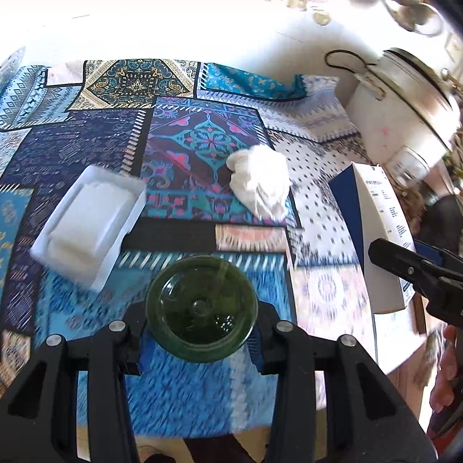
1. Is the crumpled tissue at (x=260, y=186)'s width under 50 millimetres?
no
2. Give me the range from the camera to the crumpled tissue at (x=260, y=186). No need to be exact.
240 millimetres
